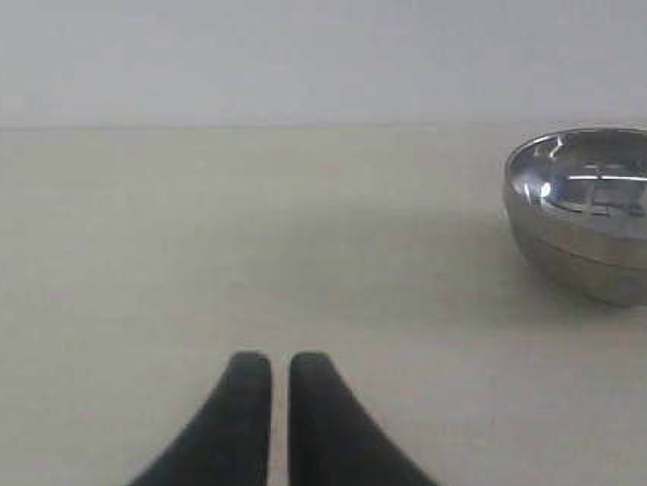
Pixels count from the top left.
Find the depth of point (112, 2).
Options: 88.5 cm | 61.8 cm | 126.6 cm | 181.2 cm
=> 61.8 cm
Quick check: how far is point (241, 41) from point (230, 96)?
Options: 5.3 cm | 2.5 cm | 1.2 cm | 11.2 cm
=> 5.3 cm
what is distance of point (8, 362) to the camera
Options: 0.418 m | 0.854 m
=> 0.418 m
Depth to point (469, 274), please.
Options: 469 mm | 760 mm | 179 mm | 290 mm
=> 469 mm
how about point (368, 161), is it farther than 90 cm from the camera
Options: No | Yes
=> No
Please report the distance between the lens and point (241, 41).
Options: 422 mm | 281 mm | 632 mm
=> 632 mm
